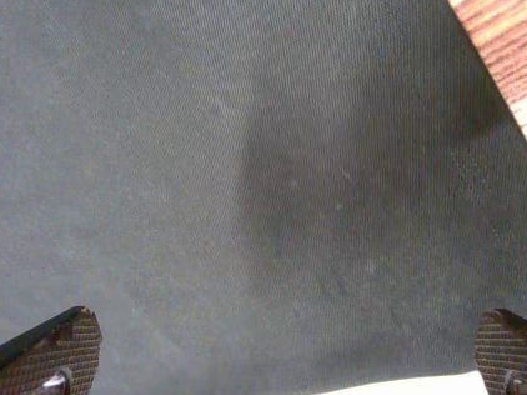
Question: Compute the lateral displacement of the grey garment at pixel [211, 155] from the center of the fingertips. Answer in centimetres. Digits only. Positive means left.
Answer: 3.0

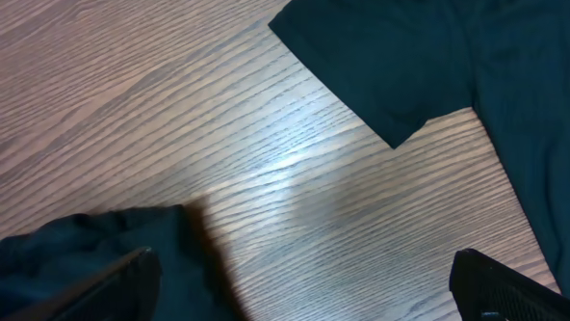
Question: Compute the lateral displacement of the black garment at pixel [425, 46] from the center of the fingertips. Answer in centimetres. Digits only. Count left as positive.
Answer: -10.2

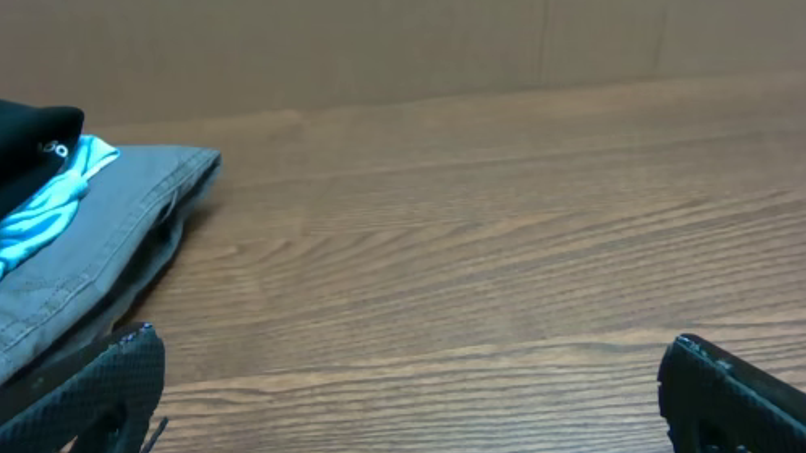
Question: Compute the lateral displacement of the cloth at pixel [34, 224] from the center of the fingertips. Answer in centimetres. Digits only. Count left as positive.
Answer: 22.9

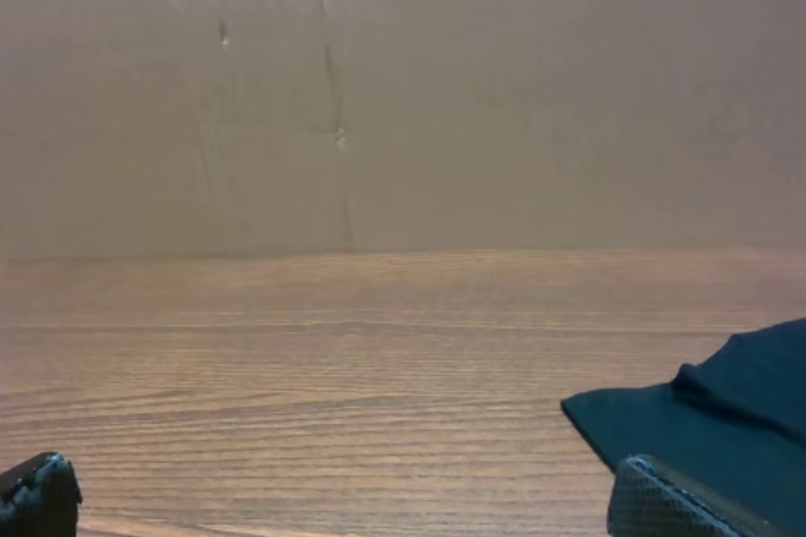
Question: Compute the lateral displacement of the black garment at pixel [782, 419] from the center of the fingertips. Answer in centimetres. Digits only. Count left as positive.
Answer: -25.9

